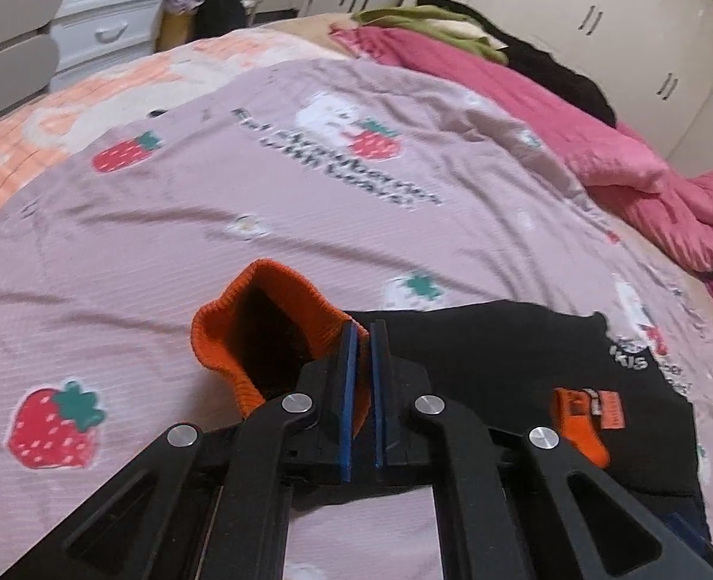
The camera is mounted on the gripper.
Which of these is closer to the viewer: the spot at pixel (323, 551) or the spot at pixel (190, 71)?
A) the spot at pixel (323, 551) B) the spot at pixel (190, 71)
A
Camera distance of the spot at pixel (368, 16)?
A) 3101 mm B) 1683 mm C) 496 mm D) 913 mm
D
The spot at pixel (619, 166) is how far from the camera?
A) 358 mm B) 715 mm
B
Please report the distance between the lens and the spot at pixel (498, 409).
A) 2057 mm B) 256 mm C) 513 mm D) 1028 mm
B
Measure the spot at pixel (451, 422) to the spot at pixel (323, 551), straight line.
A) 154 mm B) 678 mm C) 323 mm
A
